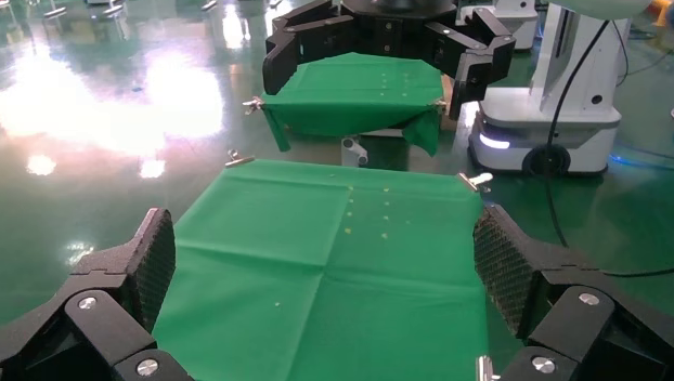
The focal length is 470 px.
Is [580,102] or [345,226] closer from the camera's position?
[345,226]

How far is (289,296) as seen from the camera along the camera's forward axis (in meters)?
0.75

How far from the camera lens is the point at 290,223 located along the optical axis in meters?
0.90

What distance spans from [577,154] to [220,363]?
180.8cm

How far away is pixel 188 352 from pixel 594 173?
190.5 centimetres

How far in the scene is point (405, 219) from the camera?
0.94 metres

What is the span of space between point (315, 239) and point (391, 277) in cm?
15.6

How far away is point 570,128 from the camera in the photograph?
191.9 centimetres

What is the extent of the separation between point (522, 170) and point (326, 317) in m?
1.67

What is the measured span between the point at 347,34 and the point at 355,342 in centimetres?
49.0

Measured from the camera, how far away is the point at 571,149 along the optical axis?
78.46 inches

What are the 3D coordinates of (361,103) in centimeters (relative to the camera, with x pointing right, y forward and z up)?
(7.0, 146.7, 26.8)

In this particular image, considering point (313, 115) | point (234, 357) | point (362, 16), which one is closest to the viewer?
point (362, 16)

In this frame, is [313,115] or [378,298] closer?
[378,298]

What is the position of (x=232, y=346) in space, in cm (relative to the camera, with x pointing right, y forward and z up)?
(-15.0, 65.7, -22.3)

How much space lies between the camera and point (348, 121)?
4.954 ft

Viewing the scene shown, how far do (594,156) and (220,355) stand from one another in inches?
72.40

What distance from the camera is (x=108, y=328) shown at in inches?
3.78

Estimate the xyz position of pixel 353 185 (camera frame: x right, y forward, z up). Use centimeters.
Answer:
(3.3, 102.8, 1.0)

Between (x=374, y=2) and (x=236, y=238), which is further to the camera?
(x=236, y=238)

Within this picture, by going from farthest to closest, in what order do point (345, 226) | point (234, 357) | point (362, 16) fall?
point (345, 226) → point (234, 357) → point (362, 16)

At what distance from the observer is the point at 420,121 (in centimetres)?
147.9

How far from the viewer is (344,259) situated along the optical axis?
0.83m
